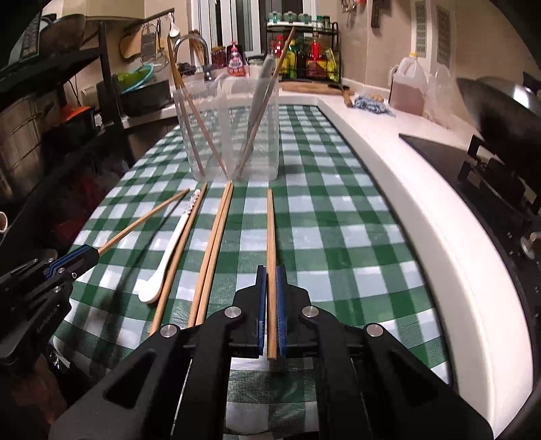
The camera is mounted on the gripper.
Which of these two is further from the camera: pixel (248, 98), pixel (300, 284)?

pixel (248, 98)

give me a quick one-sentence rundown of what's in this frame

A kitchen counter with a green and white checked cloth, several wooden sticks and a white spoon laid on it, a clear bin holding more utensils, and black gripper parts in the foreground.

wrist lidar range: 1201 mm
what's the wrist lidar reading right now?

1201 mm

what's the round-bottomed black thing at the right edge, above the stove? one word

Wok

How far would I have to move to get from the oil jug seen at (409, 85) to pixel (387, 105) in a straight line? A rough figure will do.

14 cm

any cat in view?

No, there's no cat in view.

Identify the one closer to the camera: the green checked tablecloth seen at (321, 220) or the oil jug seen at (409, 85).

the green checked tablecloth

